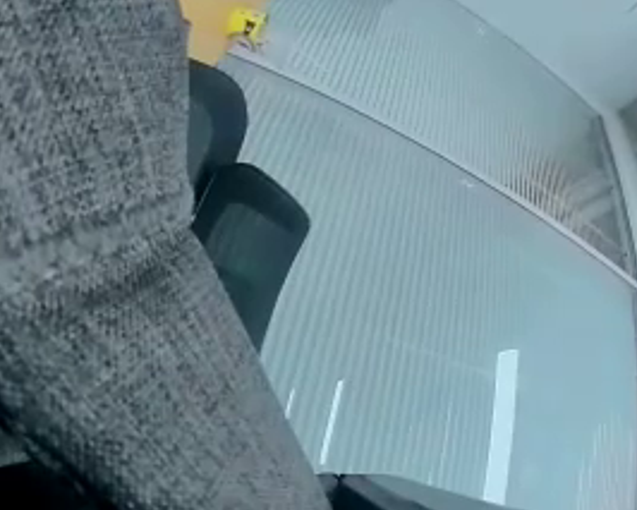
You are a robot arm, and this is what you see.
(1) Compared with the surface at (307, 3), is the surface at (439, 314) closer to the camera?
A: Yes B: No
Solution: A: Yes
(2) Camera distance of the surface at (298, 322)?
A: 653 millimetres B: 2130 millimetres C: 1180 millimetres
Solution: A: 653 millimetres
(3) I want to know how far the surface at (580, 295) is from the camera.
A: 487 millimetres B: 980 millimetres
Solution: B: 980 millimetres
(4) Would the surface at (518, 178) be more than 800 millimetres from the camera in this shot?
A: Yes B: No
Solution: A: Yes
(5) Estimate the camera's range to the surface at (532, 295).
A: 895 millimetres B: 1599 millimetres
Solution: A: 895 millimetres
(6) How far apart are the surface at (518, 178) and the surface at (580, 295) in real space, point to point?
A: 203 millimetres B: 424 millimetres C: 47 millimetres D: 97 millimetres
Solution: B: 424 millimetres
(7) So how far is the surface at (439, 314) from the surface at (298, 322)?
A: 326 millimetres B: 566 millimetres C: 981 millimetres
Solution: A: 326 millimetres
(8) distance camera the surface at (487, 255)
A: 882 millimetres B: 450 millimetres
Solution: A: 882 millimetres
